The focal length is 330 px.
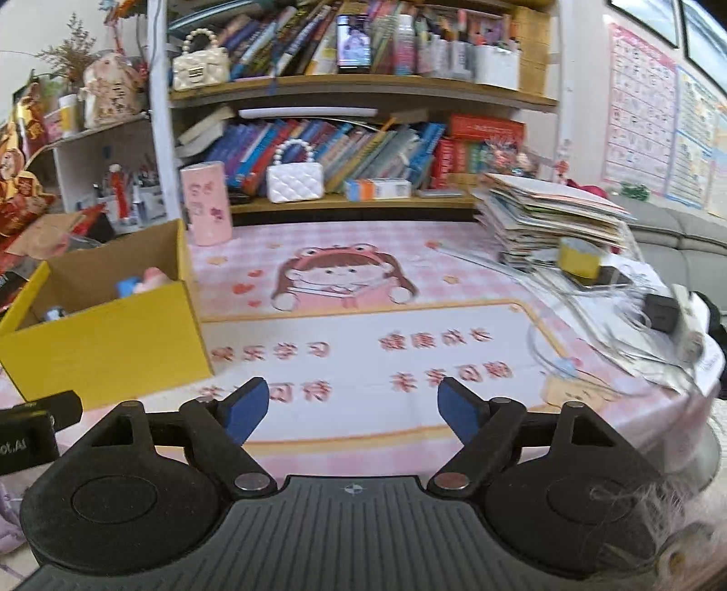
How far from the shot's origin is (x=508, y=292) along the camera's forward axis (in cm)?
48.9

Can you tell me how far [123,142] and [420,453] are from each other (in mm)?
1198

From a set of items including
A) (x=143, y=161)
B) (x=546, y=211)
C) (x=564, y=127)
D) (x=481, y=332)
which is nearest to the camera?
(x=481, y=332)

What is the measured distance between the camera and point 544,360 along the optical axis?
35.5cm

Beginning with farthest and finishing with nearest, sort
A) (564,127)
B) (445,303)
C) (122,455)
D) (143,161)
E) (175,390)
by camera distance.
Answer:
(143,161)
(564,127)
(445,303)
(175,390)
(122,455)

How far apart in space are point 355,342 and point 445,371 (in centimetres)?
11.0

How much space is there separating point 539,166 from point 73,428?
3.503ft

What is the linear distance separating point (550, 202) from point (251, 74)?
2.247 ft

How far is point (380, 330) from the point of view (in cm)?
41.3

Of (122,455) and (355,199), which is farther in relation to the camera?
(355,199)

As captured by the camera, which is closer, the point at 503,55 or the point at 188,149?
the point at 503,55

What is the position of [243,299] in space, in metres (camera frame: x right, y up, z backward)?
(-0.155, 0.004, -0.476)

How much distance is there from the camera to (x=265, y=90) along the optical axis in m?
0.64

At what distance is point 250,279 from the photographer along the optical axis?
0.53 metres

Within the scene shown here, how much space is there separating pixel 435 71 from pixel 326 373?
2.098ft

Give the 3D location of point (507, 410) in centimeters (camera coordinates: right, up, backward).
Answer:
(4.3, -3.0, -8.3)

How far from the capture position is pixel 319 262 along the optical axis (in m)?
0.57

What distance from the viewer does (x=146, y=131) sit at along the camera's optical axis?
84.9cm

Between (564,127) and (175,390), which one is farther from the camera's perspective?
(564,127)

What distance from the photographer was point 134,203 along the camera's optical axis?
0.75m

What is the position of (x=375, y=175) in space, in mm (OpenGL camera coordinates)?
(60, 307, -783)

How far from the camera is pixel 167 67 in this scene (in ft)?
1.77

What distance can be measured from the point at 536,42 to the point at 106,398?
1076mm
